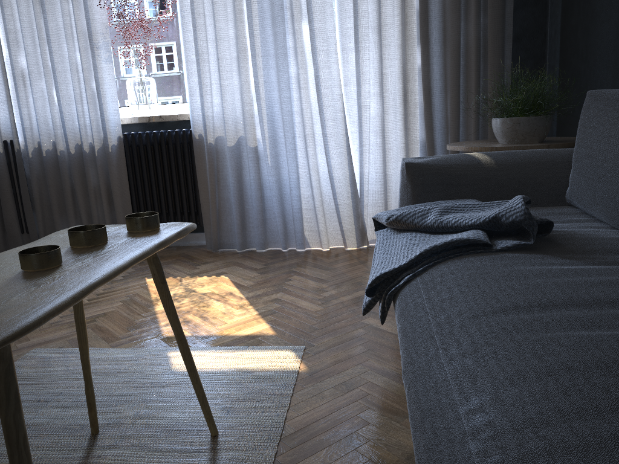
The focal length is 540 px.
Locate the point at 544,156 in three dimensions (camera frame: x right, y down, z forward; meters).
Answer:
(0.83, -0.30, 1.90)

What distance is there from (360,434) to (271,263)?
170 cm

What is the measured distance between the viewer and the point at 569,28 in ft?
8.87

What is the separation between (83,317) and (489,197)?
137 centimetres

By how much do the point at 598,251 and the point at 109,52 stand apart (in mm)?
2866

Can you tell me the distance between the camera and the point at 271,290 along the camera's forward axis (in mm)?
2467

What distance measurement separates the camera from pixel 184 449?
4.23 ft

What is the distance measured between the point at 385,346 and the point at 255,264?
4.22 feet

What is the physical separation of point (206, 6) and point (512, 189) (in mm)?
2058

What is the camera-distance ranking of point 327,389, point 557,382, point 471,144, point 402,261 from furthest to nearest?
1. point 471,144
2. point 327,389
3. point 402,261
4. point 557,382

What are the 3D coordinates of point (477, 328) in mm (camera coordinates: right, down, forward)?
(287, 152, 918)

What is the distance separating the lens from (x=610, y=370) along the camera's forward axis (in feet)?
2.29

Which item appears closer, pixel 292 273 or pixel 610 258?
pixel 610 258

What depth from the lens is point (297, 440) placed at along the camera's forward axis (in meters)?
1.31

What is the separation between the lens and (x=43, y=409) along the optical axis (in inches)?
59.8

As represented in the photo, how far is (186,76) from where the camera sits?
3.11 meters

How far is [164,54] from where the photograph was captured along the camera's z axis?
137 inches

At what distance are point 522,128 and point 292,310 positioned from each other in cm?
119

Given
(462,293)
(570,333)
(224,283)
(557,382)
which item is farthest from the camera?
(224,283)

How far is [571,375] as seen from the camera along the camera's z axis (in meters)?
0.70

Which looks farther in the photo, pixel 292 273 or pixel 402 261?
pixel 292 273

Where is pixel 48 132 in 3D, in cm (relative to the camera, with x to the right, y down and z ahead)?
(-159, -66, 326)

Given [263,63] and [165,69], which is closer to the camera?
[263,63]
